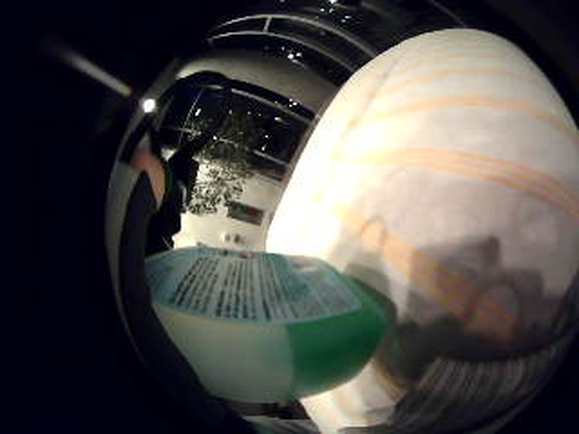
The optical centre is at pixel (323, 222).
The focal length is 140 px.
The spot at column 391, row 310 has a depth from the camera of 5.3 centimetres.
